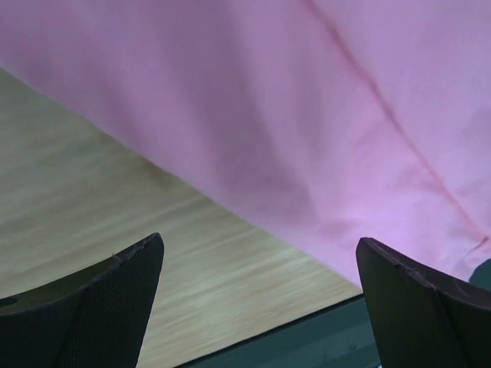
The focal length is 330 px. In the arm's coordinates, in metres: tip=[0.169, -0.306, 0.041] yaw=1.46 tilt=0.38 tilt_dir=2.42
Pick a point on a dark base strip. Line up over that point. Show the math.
Dark base strip: pixel (294, 353)
Spot straight below the gripper: (248, 203)
Offset right in the image ≈ 0.034 m
Offset up in the image ≈ -0.149 m
Image right, in the arm's axes = (cos(yaw), sin(yaw)) = (cos(1.46), sin(1.46)) = (0.111, 0.994)
Image up, in the arm's axes = (-sin(yaw), cos(yaw)) = (-0.994, 0.111)
Move = offset right * image right + offset up * image up = 0.034 * (0.111, 0.994) + (-0.149) * (-0.994, 0.111) = (0.152, 0.017) m
Goal = tip + move = (0.169, -0.306) + (0.152, 0.017) = (0.321, -0.289) m
Length of the move = sqrt(0.152^2 + 0.017^2) = 0.153 m
Lined up before the move (within 0.02 m)? 0.153 >= 0.02, so no
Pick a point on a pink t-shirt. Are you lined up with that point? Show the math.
Pink t-shirt: pixel (336, 126)
Spot straight below the gripper: (248, 203)
Offset right in the image ≈ 0.045 m
Offset up in the image ≈ 0.040 m
Image right, in the arm's axes = (cos(yaw), sin(yaw)) = (cos(1.46), sin(1.46)) = (0.111, 0.994)
Image up, in the arm's axes = (-sin(yaw), cos(yaw)) = (-0.994, 0.111)
Move = offset right * image right + offset up * image up = 0.045 * (0.111, 0.994) + 0.040 * (-0.994, 0.111) = (-0.035, 0.049) m
Goal = tip + move = (0.169, -0.306) + (-0.035, 0.049) = (0.134, -0.257) m
Length of the move = sqrt((-0.035)^2 + 0.049^2) = 0.060 m
Lined up (within 0.02 m)? 0.060 >= 0.02, so no
